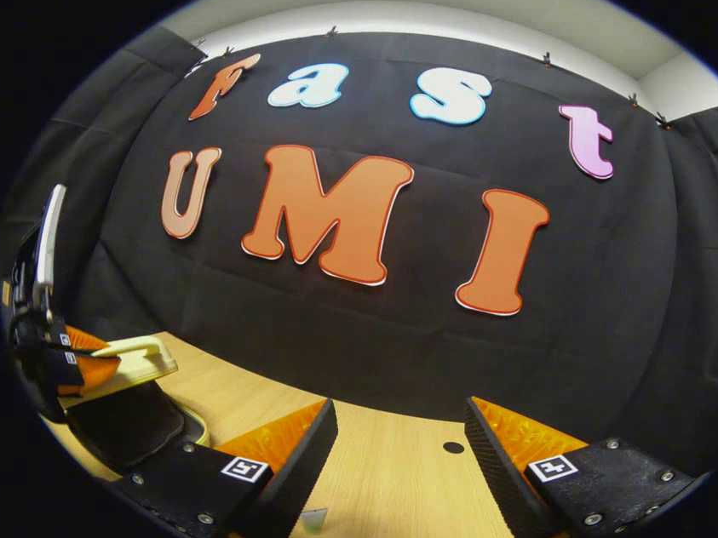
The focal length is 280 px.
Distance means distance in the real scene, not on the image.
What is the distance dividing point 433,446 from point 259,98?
115.5 cm

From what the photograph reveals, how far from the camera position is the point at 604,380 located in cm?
44.6

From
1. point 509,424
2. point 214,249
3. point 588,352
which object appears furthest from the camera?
point 214,249

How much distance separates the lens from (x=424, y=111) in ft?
1.755

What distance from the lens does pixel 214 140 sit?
2.119ft

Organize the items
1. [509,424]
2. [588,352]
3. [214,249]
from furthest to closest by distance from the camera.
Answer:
[214,249], [588,352], [509,424]

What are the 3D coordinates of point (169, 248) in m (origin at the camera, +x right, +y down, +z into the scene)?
(-0.590, -0.080, 0.690)

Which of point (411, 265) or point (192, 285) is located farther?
point (192, 285)

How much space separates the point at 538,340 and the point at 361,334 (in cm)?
40.3

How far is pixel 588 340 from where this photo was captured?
461mm

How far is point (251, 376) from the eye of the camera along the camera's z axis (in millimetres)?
660

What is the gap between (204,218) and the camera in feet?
2.127

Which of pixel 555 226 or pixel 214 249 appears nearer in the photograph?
pixel 555 226

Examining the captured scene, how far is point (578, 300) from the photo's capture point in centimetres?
46.7

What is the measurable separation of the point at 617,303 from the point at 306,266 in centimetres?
76.2

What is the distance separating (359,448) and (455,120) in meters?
0.847

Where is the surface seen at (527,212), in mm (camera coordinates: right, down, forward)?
(344, -140, 480)

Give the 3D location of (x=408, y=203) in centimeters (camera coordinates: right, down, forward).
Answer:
(9.6, -15.2, 53.0)

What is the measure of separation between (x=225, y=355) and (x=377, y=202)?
629 millimetres

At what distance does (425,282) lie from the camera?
0.538 m

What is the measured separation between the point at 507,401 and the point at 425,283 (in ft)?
1.324

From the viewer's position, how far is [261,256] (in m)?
0.612

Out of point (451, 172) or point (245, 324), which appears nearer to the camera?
point (451, 172)
